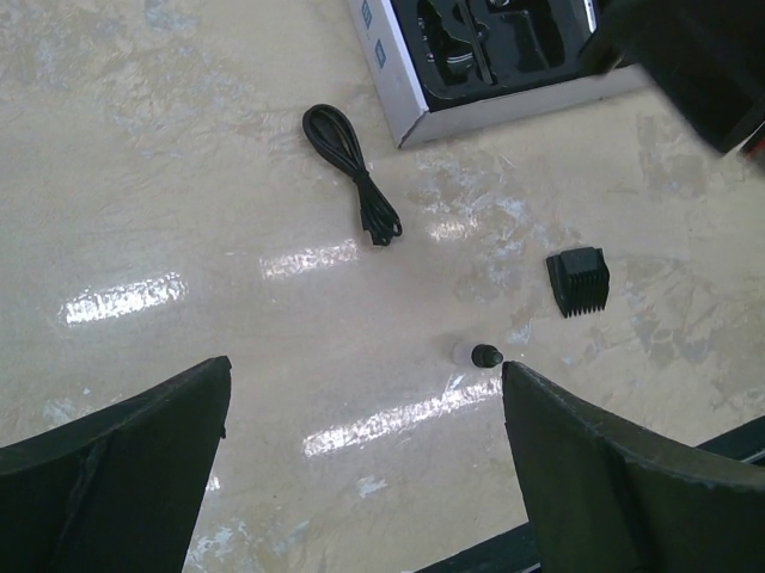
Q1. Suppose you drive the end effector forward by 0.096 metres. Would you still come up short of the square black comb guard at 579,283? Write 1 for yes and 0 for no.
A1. 1

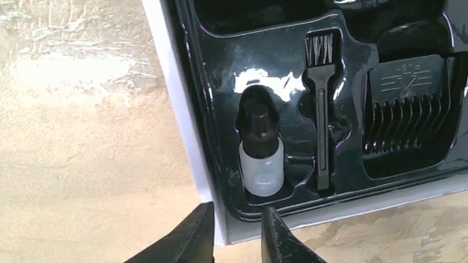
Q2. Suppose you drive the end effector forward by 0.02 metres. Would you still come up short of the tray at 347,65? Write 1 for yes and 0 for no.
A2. 1

